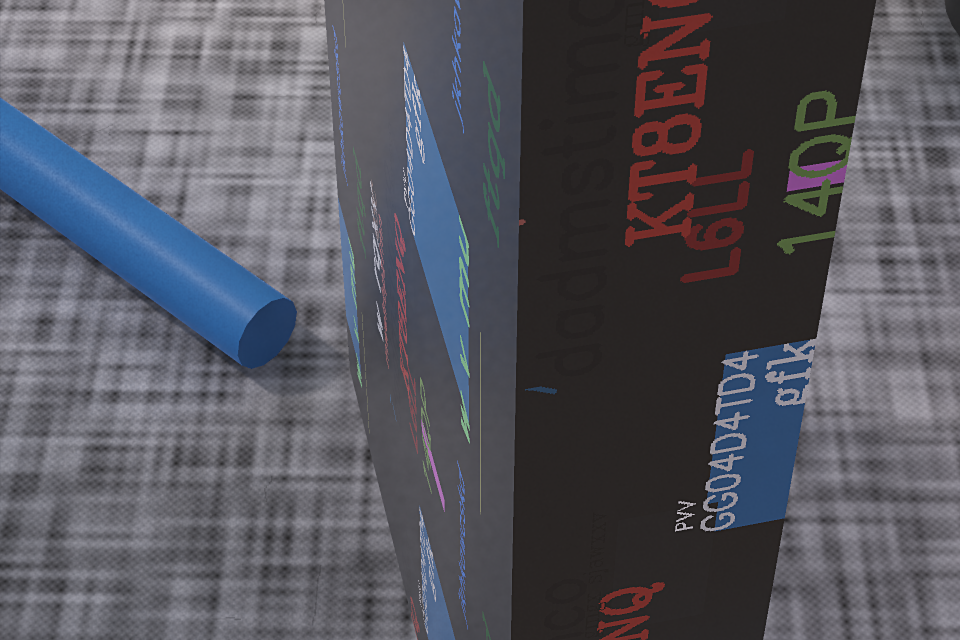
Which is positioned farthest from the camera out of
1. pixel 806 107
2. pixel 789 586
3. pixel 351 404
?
pixel 351 404

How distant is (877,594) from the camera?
57.8 cm

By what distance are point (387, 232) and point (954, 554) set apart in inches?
8.30

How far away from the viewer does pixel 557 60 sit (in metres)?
0.288

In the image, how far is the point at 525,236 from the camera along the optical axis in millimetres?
312

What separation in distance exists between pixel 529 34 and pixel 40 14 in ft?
1.661

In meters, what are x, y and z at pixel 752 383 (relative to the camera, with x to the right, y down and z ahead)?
(0.046, 0.011, 0.350)

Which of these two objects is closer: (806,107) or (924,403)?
(806,107)

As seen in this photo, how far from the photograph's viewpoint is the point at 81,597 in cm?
57.7

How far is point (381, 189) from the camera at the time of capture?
475 mm

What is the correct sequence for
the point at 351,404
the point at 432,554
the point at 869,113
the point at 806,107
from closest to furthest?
the point at 806,107, the point at 432,554, the point at 351,404, the point at 869,113

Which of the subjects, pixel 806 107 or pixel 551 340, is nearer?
pixel 806 107

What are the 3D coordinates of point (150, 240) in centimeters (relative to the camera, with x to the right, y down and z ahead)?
(-10.3, -2.5, 63.9)

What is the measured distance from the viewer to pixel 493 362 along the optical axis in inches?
13.99

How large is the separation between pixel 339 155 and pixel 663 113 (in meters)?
0.266

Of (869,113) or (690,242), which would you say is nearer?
(690,242)

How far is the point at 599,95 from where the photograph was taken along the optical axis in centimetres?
29.4

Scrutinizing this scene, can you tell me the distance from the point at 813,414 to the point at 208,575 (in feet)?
0.617

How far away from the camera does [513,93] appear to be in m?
0.297

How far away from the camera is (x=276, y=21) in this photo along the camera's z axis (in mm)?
752

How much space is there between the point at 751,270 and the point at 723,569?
81mm

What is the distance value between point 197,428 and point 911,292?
0.231m

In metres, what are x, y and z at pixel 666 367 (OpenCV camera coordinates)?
(0.031, 0.008, 0.342)
